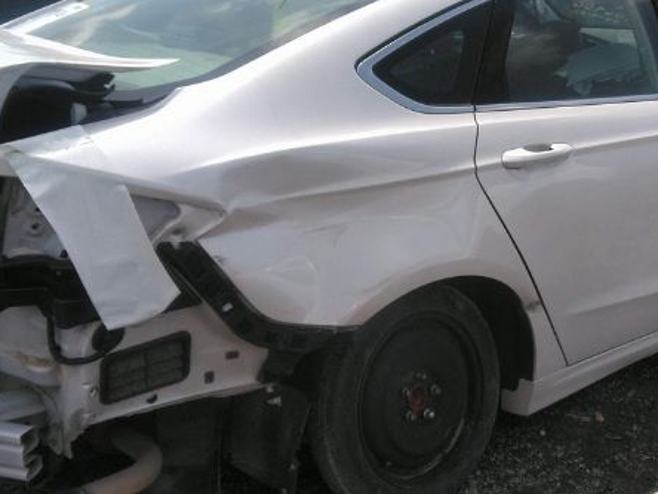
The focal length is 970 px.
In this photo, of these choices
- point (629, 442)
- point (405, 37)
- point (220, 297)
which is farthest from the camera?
point (629, 442)

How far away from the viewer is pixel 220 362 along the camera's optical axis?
239 centimetres

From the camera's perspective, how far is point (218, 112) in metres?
2.34

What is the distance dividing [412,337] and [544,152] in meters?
0.66

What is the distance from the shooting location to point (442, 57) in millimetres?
2735

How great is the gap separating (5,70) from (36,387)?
29.9 inches

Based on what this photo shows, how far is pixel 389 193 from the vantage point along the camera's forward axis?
2.49 meters

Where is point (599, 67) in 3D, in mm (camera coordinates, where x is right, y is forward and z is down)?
(890, 3132, -590)

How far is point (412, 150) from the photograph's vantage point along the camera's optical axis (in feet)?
8.34

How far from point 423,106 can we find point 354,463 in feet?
3.27

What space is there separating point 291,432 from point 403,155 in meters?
0.78

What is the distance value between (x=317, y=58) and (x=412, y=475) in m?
1.23

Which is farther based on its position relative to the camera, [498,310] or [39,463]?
[498,310]

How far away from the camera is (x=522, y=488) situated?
118 inches

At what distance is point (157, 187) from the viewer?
7.06 ft

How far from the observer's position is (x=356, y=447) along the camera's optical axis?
2657 millimetres

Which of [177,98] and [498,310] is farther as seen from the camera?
[498,310]

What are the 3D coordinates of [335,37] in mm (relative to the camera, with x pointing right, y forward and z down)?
(19, 2582, -557)

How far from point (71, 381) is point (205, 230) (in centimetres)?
46

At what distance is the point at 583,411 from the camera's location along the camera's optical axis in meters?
3.44

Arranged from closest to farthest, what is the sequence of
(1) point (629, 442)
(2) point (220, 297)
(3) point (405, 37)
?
(2) point (220, 297) < (3) point (405, 37) < (1) point (629, 442)

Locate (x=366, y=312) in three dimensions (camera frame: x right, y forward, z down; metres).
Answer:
(0.10, 2.45, 0.16)

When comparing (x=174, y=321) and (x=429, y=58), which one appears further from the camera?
(x=429, y=58)
